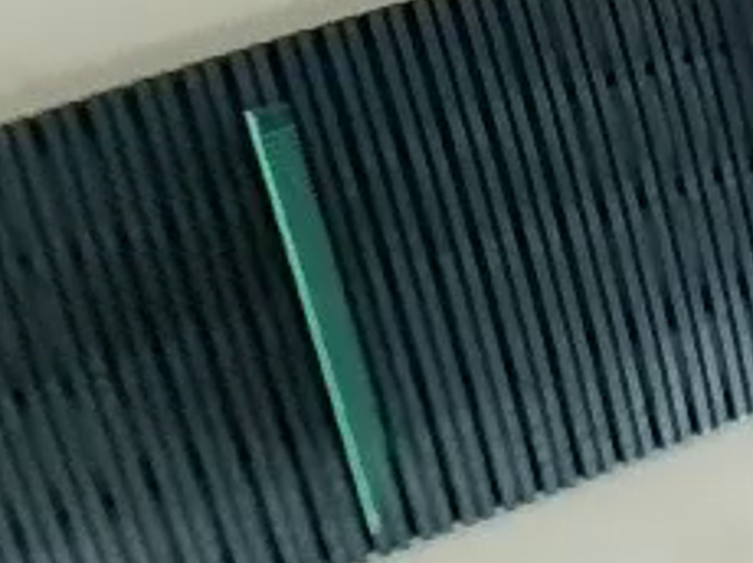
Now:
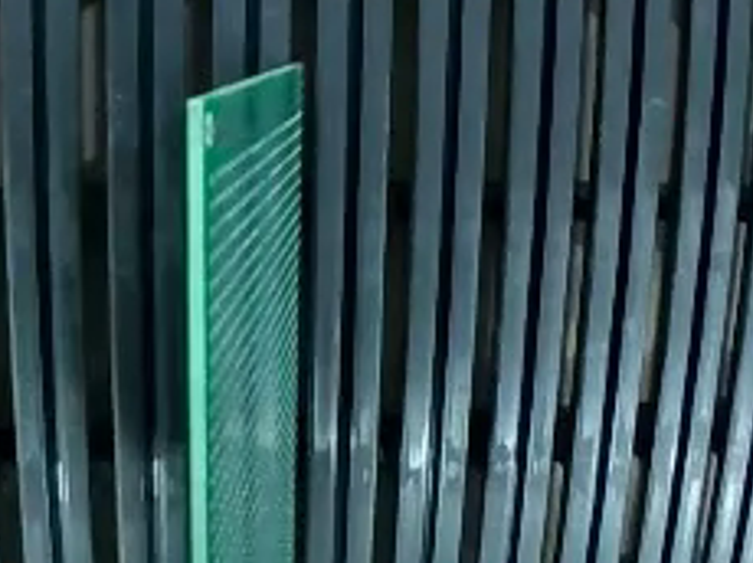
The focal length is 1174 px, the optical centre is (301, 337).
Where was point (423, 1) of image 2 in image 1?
[334, 60]
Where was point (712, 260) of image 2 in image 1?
[521, 133]
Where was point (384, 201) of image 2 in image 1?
[345, 155]
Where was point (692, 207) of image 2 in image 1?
[500, 111]
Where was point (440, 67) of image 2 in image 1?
[350, 84]
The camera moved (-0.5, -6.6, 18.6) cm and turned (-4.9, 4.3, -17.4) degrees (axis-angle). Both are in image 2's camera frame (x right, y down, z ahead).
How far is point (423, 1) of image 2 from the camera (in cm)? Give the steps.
Same point in image 1: (334, 60)
Lens distortion: too large to triangulate
Estimated depth ≈ 17.7 cm
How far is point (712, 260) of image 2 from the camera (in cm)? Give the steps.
Same point in image 1: (521, 133)
Lens distortion: too large to triangulate
Estimated depth ≈ 19.7 cm
